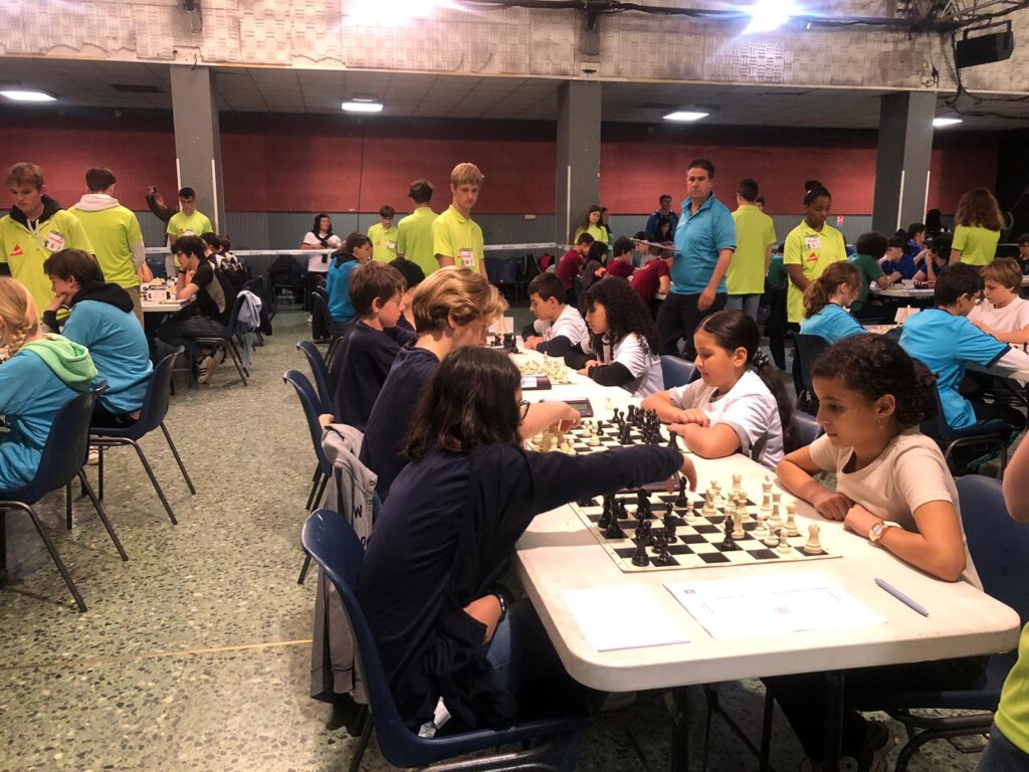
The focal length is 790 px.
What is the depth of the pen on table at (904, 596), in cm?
144.7
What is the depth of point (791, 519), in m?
1.77
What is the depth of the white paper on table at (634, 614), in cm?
136.3
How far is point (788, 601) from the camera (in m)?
1.41
